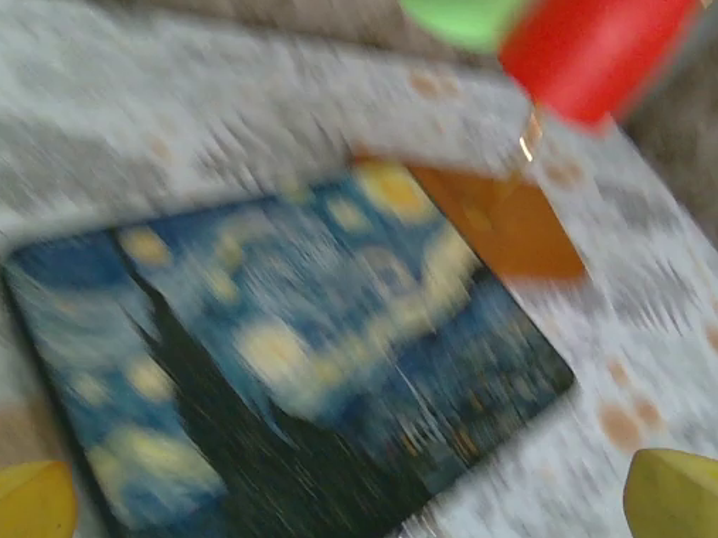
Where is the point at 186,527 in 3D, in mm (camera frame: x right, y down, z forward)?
(-58, 87, 180)

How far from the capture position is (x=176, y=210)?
0.26m

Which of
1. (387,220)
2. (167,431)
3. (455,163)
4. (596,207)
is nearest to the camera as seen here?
(167,431)

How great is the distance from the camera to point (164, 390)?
20.6cm

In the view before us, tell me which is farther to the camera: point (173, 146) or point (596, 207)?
point (596, 207)

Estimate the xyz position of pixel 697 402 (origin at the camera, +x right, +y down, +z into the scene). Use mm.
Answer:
(296, 117, 487)

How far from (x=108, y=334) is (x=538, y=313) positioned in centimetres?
36.0

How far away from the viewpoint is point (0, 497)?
75mm

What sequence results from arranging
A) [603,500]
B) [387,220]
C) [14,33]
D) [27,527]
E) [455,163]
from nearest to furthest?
[27,527], [387,220], [603,500], [14,33], [455,163]

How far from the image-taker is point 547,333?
0.46 metres

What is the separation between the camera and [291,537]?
7.60 inches

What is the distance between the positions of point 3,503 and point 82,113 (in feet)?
1.22

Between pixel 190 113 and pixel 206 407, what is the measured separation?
0.971 feet

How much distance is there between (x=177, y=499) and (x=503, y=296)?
0.691ft

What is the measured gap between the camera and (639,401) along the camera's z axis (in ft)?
1.49

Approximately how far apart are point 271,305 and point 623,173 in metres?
0.61

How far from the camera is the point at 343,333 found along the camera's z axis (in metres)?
0.26

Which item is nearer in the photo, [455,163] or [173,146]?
[173,146]

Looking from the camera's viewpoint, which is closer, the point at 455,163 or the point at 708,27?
the point at 455,163

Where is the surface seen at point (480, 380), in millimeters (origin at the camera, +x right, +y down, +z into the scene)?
(61, 56, 277)

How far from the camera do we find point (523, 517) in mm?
341

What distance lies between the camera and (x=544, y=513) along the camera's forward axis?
35.0 centimetres

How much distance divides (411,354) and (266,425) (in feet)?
0.28
